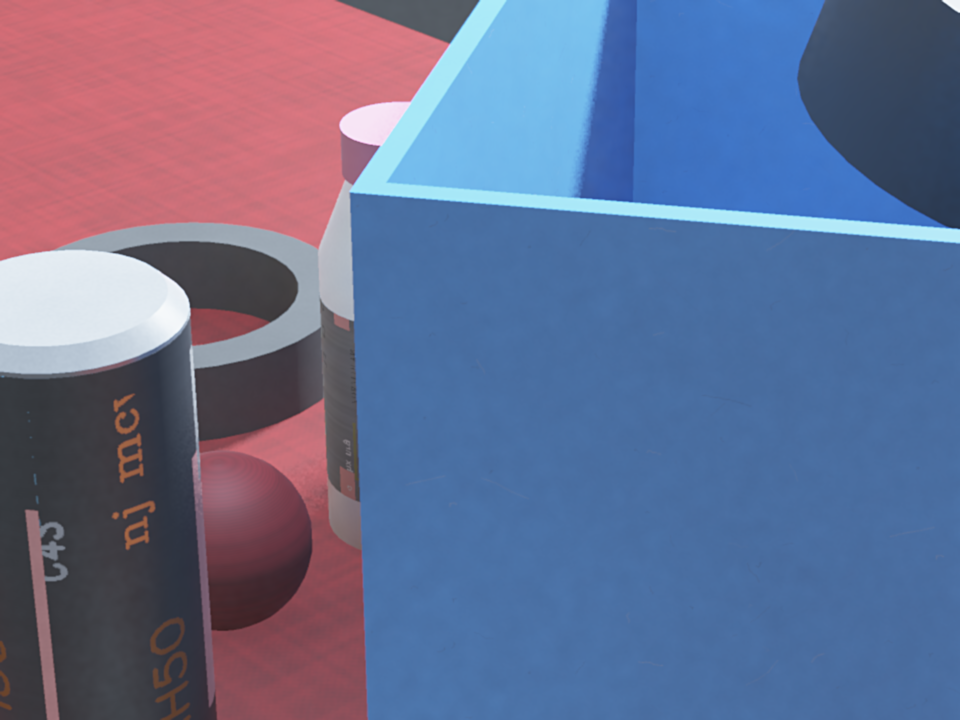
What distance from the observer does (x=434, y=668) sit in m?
0.515

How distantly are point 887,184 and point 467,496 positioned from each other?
0.487ft

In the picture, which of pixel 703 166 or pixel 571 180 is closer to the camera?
pixel 571 180

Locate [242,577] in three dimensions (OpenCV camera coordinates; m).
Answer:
(-0.059, 0.054, 0.623)

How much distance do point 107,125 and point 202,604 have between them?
448 millimetres

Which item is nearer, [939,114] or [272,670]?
[939,114]

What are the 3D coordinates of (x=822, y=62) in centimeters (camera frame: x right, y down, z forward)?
(8.1, -7.1, 60.1)

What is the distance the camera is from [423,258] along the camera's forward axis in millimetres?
473

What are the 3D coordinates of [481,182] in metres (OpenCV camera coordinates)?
(0.000, -0.039, 0.559)

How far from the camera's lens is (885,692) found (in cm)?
49.4

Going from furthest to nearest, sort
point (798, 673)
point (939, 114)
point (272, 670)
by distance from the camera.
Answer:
point (272, 670) > point (939, 114) > point (798, 673)

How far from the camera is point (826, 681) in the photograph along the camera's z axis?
1.626 ft

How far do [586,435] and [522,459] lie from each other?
0.014m

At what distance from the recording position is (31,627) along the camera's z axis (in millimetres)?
521

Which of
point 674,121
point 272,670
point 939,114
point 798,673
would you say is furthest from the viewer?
point 674,121

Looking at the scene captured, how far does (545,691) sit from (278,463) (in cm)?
22.8

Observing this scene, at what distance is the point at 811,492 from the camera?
1.566 ft

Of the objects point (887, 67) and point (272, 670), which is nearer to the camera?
point (887, 67)

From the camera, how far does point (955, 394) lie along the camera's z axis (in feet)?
1.514

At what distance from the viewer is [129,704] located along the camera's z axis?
53.2 centimetres

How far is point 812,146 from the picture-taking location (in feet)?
2.498

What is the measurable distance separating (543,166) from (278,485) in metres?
0.104

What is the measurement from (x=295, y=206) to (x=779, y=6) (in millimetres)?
217
